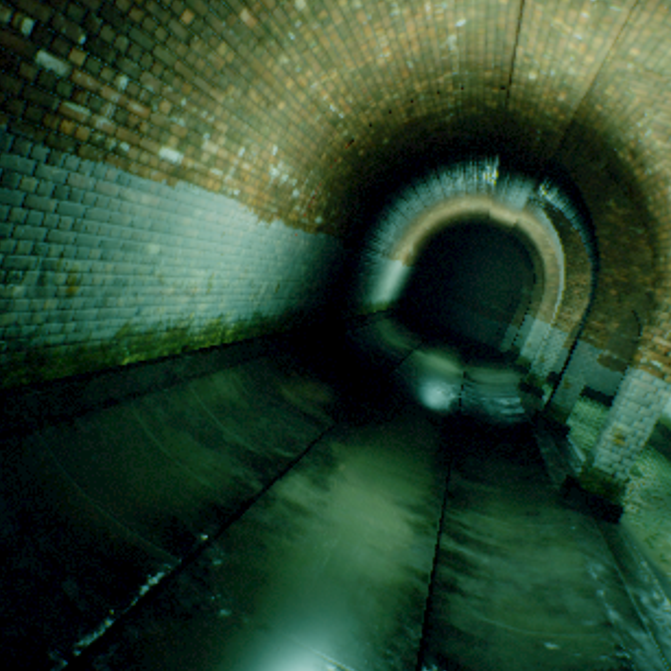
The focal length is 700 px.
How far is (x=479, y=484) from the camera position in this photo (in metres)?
9.13

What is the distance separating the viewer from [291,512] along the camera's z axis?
6243mm

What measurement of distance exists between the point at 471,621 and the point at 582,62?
503 centimetres

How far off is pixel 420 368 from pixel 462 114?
9.35 metres

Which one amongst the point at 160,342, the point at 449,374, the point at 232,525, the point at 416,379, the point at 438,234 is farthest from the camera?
the point at 438,234

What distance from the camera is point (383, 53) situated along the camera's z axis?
23.0ft

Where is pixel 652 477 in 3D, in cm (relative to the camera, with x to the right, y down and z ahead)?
(729, 329, 1631)

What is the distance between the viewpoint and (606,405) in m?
27.6

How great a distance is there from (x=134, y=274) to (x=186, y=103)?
1370mm

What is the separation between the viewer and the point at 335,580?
211 inches

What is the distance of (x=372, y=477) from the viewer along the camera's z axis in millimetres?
8122

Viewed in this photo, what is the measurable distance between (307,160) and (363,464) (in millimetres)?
3680

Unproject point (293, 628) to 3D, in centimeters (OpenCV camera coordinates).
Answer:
(-27, 190, 450)

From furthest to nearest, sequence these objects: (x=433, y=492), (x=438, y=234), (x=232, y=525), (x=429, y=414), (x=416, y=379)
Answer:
(x=438, y=234) > (x=416, y=379) > (x=429, y=414) > (x=433, y=492) > (x=232, y=525)

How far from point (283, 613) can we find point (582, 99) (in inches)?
240

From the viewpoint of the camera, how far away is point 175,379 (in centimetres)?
702

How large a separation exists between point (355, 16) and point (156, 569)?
463 centimetres

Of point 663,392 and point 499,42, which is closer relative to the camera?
point 499,42

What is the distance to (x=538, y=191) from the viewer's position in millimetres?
14831

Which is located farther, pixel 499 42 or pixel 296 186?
pixel 296 186

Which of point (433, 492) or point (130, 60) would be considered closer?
point (130, 60)

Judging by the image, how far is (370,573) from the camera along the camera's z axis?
5703mm

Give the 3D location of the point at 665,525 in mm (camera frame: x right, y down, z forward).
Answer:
(5545, 3211, 11913)
